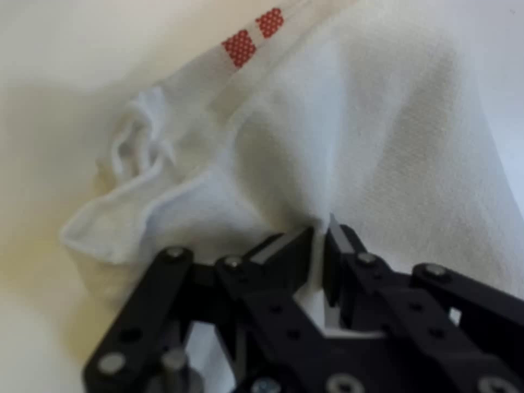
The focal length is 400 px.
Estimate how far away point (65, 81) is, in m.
0.154
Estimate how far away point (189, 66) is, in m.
0.154
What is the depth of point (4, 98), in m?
0.153
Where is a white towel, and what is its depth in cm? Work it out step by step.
Pixel: (318, 121)
Endpoints: (106, 151), (494, 149)
Size in the image = √((494 − 106)² + (151 − 149)²) = 388 px
True size ≈ 15.7 cm
Distance from the camera = focal length × true size / size in the image = 400 × 15.7 / 388 = 16.2 cm
